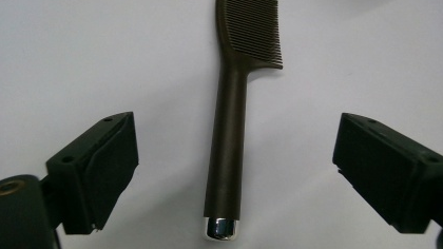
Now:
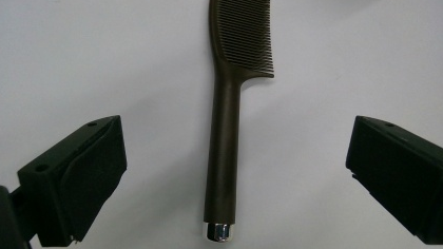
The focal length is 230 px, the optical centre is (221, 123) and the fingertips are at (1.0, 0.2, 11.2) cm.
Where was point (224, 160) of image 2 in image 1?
[228, 148]
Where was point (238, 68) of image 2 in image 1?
[246, 57]
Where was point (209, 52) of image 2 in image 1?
[215, 43]
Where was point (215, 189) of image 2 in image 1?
[218, 179]
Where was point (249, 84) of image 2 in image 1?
[256, 76]
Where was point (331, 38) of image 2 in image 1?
[341, 35]
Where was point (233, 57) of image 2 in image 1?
[240, 47]
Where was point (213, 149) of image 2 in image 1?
[217, 136]
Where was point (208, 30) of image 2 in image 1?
[214, 21]
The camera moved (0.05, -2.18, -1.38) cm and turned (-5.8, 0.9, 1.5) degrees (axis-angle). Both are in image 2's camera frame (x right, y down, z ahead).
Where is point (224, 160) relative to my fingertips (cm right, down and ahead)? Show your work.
In image 1: (228, 148)
Lens distortion: small
With the camera's turn undone = (228, 148) rotated by (5.8, -0.9, -1.5) degrees = (225, 124)
Shift in y = 124 - 160 = -36 px
Pixels from centre = 124 - 123 = 1 px
Depth = (focal length · move down - pixels from centre · move ahead) / shift = (230 · (-2.18) - 1 · (-1.38)) / (-36) = (-501.4 - (-1.38)) / (-36) = -500.02 / (-36) = 13.9 cm
Right of the camera = (x - centre x) · depth / focal length = (224 - 221) · 13.9 / 230 = 0.2 cm
Down from the camera = (y - centre y) · depth / focal length = (160 - 123) · 13.9 / 230 = 2.2 cm
Offset = (right, down, depth) - fingertips = (0.2, 2.2, 13.9) - (1.0, 0.2, 11.2) = (-0.8, 2.0, 2.7) cm
Between the fingers? no
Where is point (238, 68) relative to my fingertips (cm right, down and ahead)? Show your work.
In image 1: (246, 57)
Lens distortion: small
With the camera's turn undone = (246, 57) rotated by (5.8, -0.9, -1.5) degrees = (241, 30)
Shift in y = 30 - 68 = -38 px
Pixels from centre = 30 - 123 = -93 px
Depth = (focal length · move down - pixels from centre · move ahead) / shift = (230 · (-2.18) - (-93) · (-1.38)) / (-38) = (-501.4 - 128.34) / (-38) = -629.74 / (-38) = 16.6 cm
Right of the camera = (x - centre x) · depth / focal length = (238 - 221) · 16.6 / 230 = 1.2 cm
Down from the camera = (y - centre y) · depth / focal length = (68 - 123) · 16.6 / 230 = -4.0 cm
Offset = (right, down, depth) - fingertips = (1.2, -4.0, 16.6) - (1.0, 0.2, 11.2) = (0.2, -4.2, 5.4) cm
Between the fingers? no
